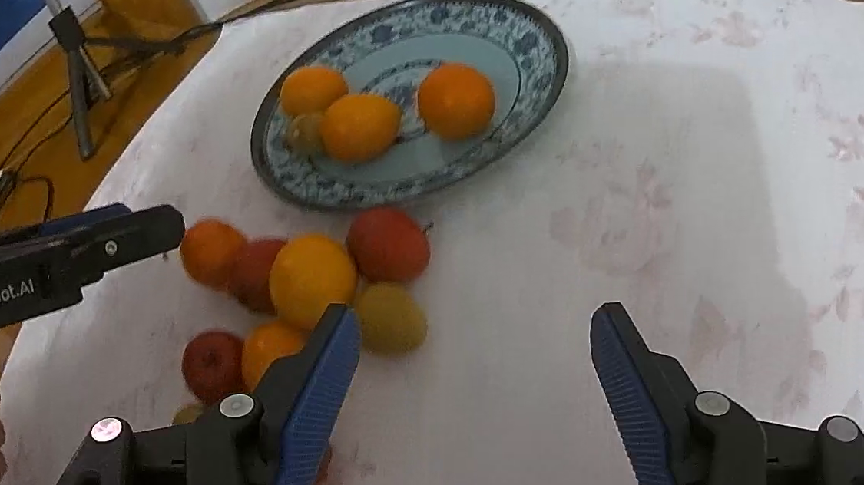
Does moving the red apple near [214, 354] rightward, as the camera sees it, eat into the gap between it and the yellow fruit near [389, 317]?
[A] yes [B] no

A

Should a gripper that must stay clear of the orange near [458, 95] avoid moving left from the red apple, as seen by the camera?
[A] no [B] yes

A

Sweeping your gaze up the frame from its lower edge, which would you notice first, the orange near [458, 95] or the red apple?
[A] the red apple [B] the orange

A

